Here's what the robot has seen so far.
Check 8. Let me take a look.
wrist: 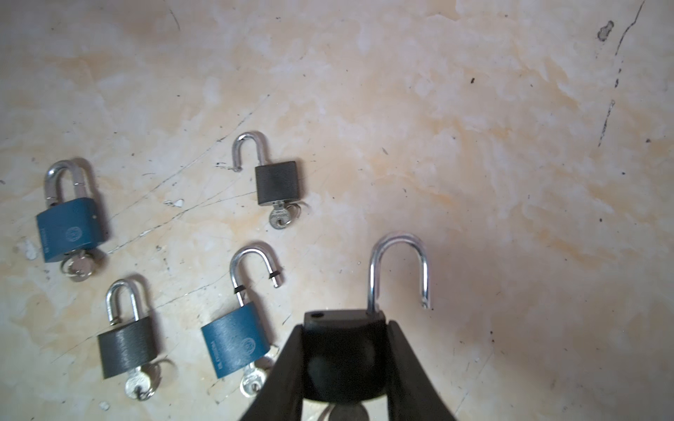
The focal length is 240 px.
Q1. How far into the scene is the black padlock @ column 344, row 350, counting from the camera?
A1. 8.0 cm

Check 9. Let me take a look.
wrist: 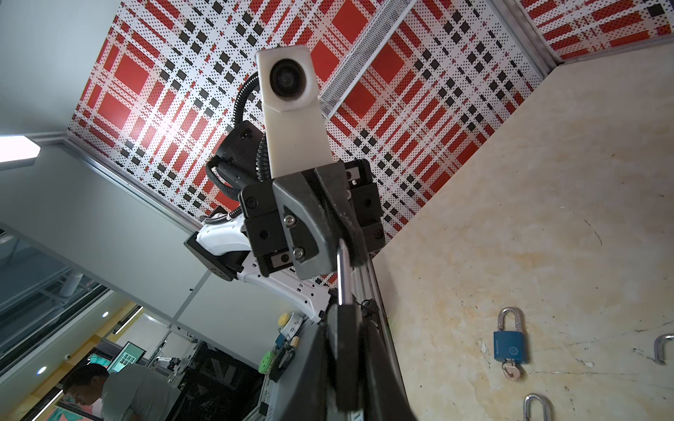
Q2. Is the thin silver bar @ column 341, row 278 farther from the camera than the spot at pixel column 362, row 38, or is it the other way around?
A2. the spot at pixel column 362, row 38

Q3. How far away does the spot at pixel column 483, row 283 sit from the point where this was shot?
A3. 41.9 cm

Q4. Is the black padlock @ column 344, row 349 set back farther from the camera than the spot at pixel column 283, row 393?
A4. no

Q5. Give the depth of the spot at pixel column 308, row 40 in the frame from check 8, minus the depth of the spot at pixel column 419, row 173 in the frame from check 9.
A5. -55.3 cm

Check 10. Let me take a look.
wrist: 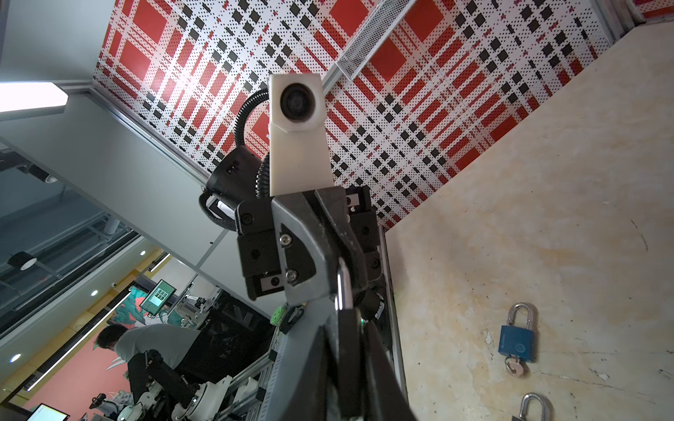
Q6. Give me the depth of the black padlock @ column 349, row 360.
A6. 7.2 cm

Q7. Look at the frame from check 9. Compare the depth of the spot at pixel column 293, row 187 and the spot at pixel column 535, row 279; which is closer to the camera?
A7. the spot at pixel column 293, row 187

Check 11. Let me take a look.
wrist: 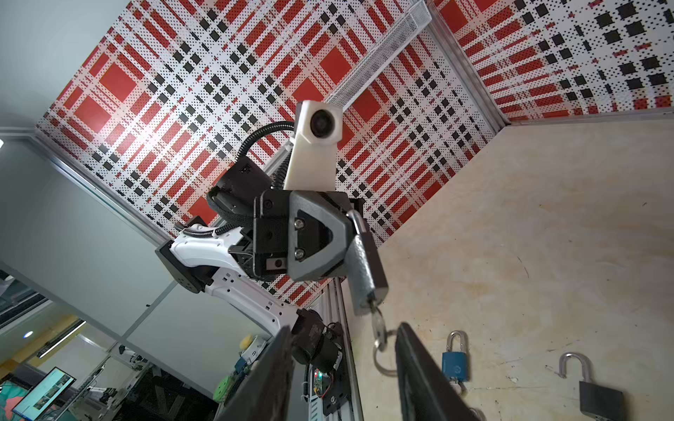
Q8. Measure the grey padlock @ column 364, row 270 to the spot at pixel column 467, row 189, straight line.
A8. 64.5 cm

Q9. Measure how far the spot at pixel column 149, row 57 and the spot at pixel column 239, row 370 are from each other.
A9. 96.4 cm

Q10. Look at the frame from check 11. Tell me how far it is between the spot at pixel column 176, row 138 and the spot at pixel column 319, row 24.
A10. 52.4 cm

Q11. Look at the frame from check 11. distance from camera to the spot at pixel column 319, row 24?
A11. 67.4 cm

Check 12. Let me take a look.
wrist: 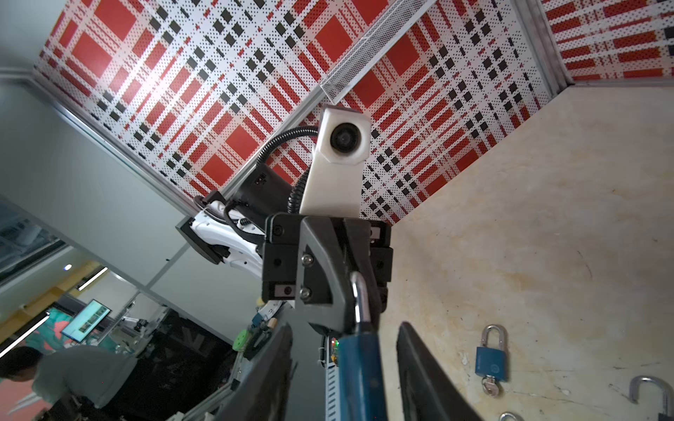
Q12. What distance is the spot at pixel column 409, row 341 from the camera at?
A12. 8.0 cm

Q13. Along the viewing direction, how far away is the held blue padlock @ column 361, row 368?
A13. 8.8 cm

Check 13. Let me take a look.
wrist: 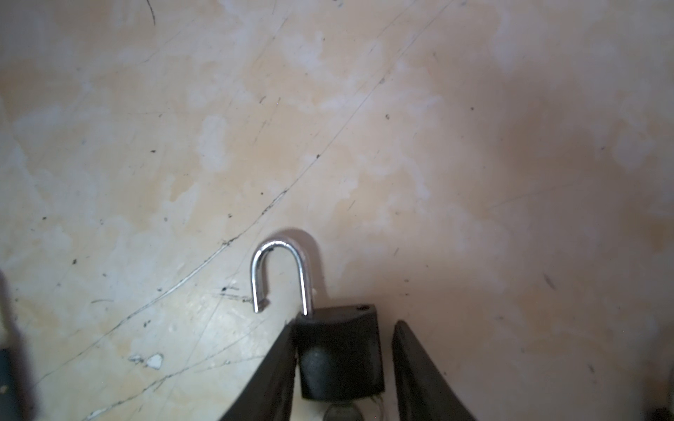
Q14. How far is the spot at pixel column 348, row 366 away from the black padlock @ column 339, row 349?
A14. 0.6 cm

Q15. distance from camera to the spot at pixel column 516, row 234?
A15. 9.9 cm

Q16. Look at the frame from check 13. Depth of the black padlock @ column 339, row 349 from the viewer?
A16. 8.7 cm

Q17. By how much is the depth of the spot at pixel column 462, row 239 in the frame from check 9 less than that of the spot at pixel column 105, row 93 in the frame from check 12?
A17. 10.1 cm

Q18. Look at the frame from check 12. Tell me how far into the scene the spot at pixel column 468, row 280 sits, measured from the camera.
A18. 45.0 cm

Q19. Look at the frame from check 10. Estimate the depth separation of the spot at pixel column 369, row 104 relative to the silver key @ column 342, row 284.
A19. 57.6 cm

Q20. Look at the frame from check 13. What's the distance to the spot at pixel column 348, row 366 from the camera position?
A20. 8.7 cm

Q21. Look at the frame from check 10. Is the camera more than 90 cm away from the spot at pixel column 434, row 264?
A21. no

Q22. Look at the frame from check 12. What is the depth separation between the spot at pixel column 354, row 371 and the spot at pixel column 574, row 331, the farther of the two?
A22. 21.4 cm

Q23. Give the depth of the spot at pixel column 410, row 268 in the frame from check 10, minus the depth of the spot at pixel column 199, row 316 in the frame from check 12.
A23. -39.2 cm

